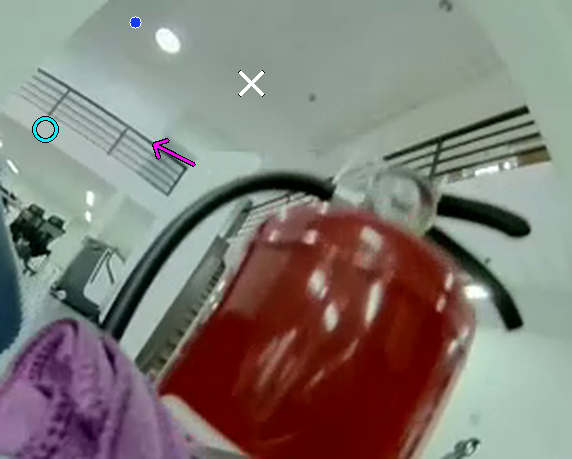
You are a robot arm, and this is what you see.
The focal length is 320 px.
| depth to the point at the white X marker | 5.6 metres. |
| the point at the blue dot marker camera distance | 4.7 metres. |
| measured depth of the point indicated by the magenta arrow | 5.5 metres. |
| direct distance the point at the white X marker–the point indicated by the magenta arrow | 2.0 metres. |
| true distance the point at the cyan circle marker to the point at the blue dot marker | 2.4 metres. |
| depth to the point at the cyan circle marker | 4.3 metres. |
